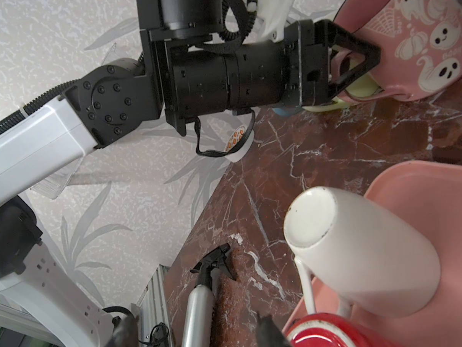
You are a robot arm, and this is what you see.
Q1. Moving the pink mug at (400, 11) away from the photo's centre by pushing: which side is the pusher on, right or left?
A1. Left

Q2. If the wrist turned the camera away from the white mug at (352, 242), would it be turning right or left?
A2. Left

